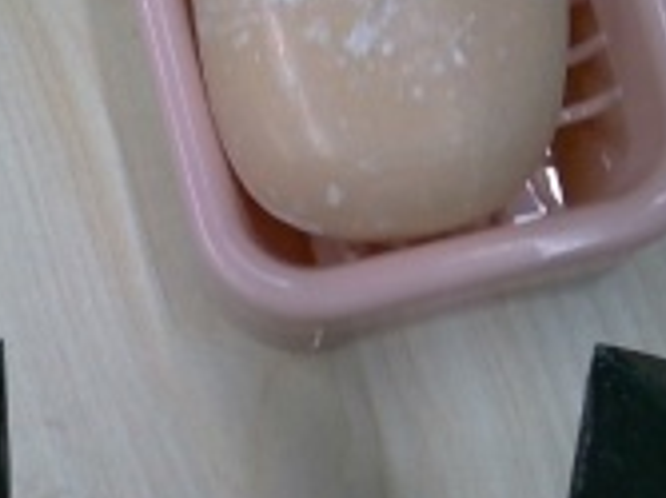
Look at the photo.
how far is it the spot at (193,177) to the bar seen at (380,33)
Around 1.4 inches.

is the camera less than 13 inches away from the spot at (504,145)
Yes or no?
Yes.

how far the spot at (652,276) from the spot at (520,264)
My estimate is 1.8 inches.

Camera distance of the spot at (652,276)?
Maybe 6.8 inches.

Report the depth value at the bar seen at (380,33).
Close to 5.1 inches.

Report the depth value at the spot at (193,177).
It's 5.4 inches away.

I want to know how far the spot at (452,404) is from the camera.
Somewhere near 6.5 inches.

